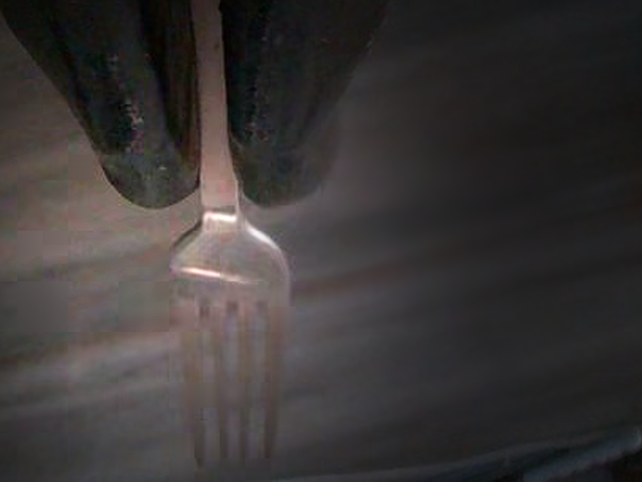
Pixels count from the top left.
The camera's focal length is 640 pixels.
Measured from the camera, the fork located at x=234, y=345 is 14.5 centimetres away.
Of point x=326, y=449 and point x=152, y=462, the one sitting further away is point x=326, y=449.
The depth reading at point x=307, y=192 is 9.5 centimetres.
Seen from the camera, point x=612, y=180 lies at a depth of 18.5 centimetres.
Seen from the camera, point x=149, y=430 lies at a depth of 23.2 centimetres.
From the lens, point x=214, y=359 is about 14.7 centimetres away.
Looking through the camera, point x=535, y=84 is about 14.7 centimetres away.
